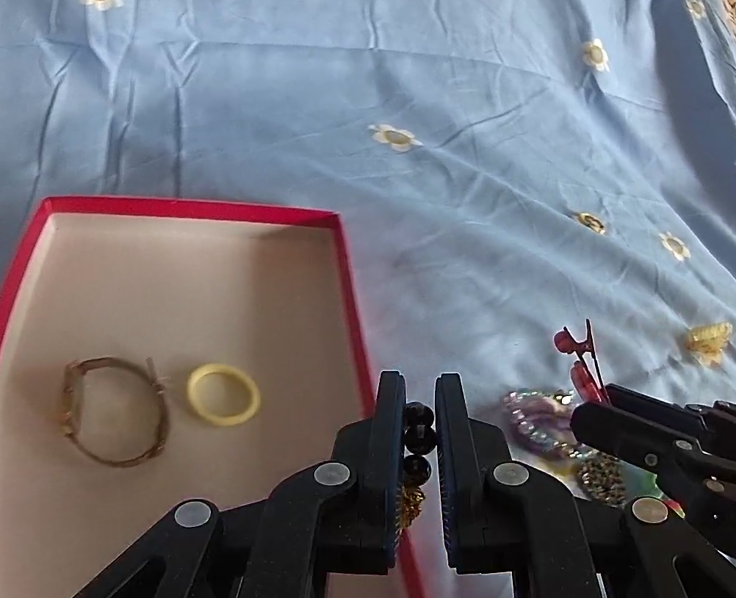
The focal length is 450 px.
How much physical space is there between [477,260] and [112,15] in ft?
1.29

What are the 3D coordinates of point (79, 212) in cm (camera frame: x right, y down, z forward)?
(-19.8, -5.4, 25.9)

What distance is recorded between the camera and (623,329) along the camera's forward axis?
0.32 metres

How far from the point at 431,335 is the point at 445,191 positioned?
14.4 centimetres

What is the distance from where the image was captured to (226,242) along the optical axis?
0.29 metres

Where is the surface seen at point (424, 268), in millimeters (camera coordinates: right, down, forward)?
(40, -22, 322)

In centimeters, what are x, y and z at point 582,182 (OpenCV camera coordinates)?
(23.8, -12.9, 45.3)

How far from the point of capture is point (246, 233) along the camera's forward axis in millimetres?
300

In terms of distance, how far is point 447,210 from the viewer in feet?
1.16

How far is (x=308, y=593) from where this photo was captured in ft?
0.18

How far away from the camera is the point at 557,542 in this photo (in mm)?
60

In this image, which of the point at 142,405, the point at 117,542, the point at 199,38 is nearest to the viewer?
the point at 117,542

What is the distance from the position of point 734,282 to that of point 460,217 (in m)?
0.37

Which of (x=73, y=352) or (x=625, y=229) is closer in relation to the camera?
(x=73, y=352)

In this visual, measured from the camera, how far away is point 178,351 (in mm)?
240

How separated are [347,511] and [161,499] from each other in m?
0.16

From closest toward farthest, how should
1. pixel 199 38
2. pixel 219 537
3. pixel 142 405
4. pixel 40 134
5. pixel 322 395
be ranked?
pixel 219 537, pixel 142 405, pixel 322 395, pixel 40 134, pixel 199 38

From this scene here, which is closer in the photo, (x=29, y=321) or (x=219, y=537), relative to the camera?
(x=219, y=537)

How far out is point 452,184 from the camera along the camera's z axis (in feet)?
1.25

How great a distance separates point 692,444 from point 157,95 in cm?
46.0

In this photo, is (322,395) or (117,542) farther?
(322,395)

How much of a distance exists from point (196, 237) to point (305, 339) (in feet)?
0.34

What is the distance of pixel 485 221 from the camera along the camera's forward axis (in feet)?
1.18
